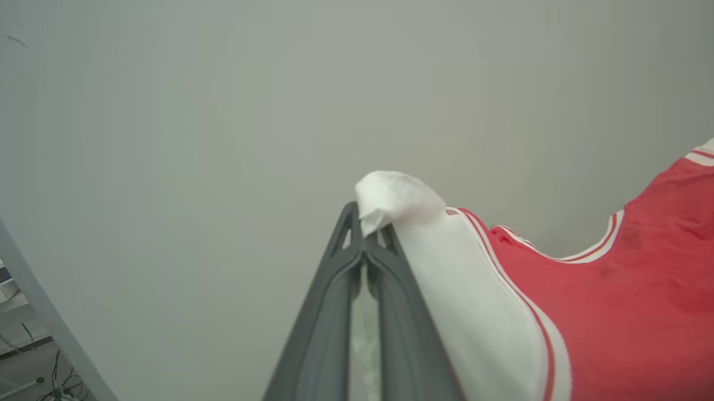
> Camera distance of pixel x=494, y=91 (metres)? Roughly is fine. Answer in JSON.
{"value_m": 0.40}
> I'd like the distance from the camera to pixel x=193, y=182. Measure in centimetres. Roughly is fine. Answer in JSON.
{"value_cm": 35}
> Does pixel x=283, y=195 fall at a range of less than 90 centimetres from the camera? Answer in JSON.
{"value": true}
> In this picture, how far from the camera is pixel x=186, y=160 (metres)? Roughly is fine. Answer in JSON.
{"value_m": 0.34}
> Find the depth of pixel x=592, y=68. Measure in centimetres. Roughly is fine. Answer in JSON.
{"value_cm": 42}
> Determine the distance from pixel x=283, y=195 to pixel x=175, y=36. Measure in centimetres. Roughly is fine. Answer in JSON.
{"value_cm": 22}
